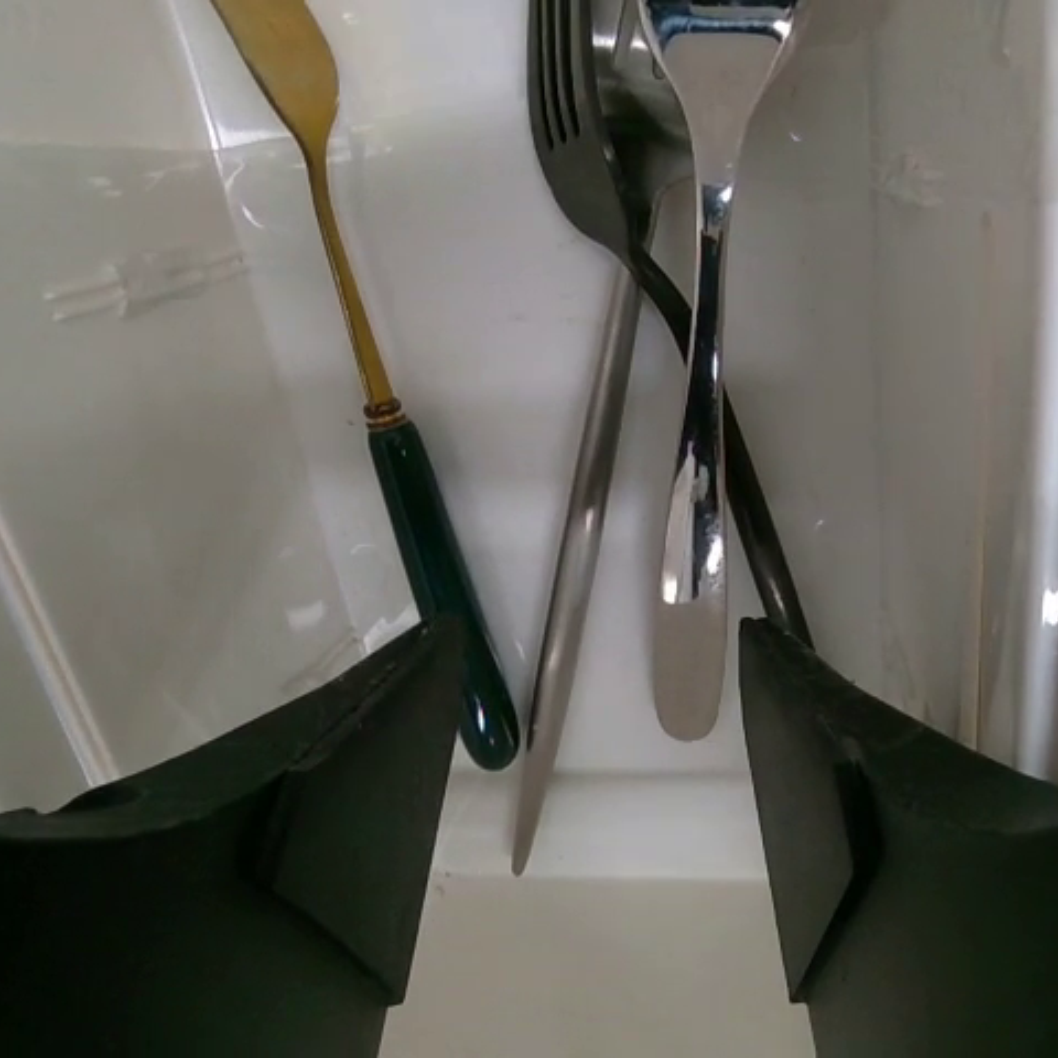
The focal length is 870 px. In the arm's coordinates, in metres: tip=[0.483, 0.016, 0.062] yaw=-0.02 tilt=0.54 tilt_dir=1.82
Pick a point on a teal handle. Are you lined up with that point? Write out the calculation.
Teal handle: pixel (441, 589)
Spot straight below the gripper: (627, 554)
Error right in the image ≈ -0.038 m
Error up in the image ≈ -0.006 m
Image right, in the arm's axes = (cos(yaw), sin(yaw)) = (cos(-0.02), sin(-0.02)) = (1.000, -0.020)
Image up, in the arm's axes = (-sin(yaw), cos(yaw)) = (0.020, 1.000)
Move = error right × image right + error up × image up = -0.038 × (1.000, -0.020) + (-0.006) × (0.020, 1.000) = (-0.038, -0.005) m
New position = tip + move = (0.483, 0.016) + (-0.038, -0.005) = (0.445, 0.011) m
Distance to move = √((-0.038)² + (-0.005)²) = 0.038 m
Lined up (within 0.02 m)? 0.038 ≥ 0.02, so no
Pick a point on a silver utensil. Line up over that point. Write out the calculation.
Silver utensil: pixel (721, 49)
Spot straight below the gripper: (627, 554)
Error right in the image ≈ 0.018 m
Error up in the image ≈ 0.091 m
Image right, in the arm's axes = (cos(yaw), sin(yaw)) = (cos(-0.02), sin(-0.02)) = (1.000, -0.020)
Image up, in the arm's axes = (-sin(yaw), cos(yaw)) = (0.020, 1.000)
Move = error right × image right + error up × image up = 0.018 × (1.000, -0.020) + 0.091 × (0.020, 1.000) = (0.020, 0.091) m
New position = tip + move = (0.483, 0.016) + (0.020, 0.091) = (0.503, 0.107) m
Distance to move = √(0.020² + 0.091²) = 0.093 m
Lined up before moving (within 0.02 m)? 0.093 ≥ 0.02, so no
